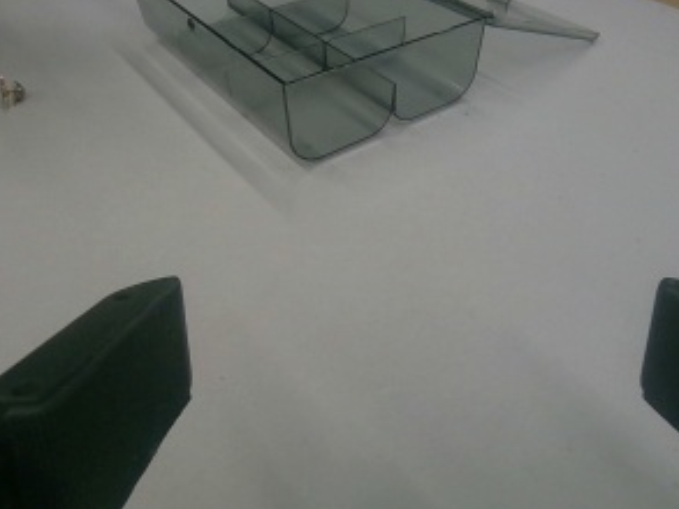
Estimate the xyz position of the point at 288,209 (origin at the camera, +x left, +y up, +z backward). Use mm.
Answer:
(22, 20, -224)

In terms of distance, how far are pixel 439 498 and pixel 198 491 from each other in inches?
2.65

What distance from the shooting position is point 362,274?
197mm

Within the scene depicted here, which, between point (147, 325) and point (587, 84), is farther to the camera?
point (587, 84)

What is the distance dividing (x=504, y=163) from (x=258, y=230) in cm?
12.5

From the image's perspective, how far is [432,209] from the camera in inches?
8.79

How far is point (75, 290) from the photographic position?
193 mm

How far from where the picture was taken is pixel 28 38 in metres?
0.350

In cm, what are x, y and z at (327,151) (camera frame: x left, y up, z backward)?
(0.5, 5.1, -25.1)

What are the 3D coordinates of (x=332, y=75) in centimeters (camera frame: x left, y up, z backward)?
(0.3, 7.8, -22.2)

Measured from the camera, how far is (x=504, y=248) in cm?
20.6

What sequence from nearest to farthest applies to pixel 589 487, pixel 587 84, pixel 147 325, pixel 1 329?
pixel 147 325, pixel 589 487, pixel 1 329, pixel 587 84

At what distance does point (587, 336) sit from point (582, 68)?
8.55 inches

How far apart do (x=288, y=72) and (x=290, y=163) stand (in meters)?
0.085

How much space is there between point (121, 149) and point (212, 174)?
0.053m

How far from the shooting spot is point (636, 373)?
0.163 m

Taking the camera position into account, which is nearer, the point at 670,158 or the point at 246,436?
the point at 246,436

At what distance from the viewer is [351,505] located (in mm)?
137

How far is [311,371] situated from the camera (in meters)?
0.167

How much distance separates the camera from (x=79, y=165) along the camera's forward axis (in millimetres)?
248

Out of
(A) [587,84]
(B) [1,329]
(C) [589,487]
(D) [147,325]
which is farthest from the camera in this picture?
(A) [587,84]

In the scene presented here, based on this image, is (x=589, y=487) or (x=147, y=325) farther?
(x=589, y=487)

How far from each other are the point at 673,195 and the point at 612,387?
11.9cm
